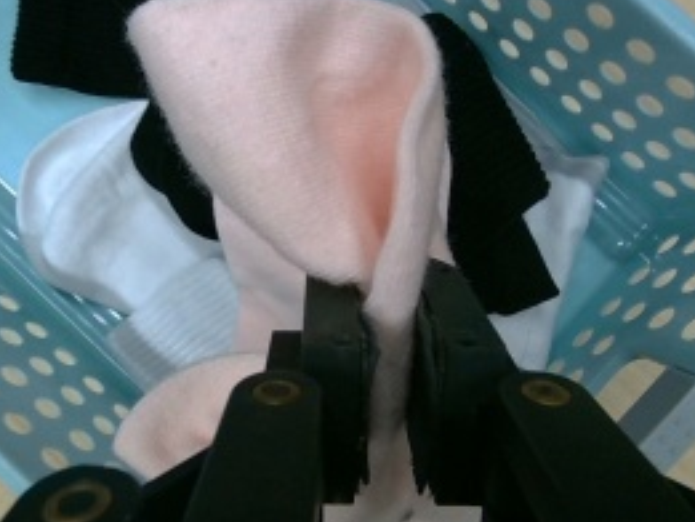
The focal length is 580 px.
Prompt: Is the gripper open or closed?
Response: Closed, pinching pink fabric

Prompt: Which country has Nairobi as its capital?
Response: Kenya

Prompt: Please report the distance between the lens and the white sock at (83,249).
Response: approx. 22.1 cm

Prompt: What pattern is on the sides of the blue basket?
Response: Rows of round holes

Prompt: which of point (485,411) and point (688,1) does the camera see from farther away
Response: point (688,1)

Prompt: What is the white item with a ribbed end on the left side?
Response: A sock

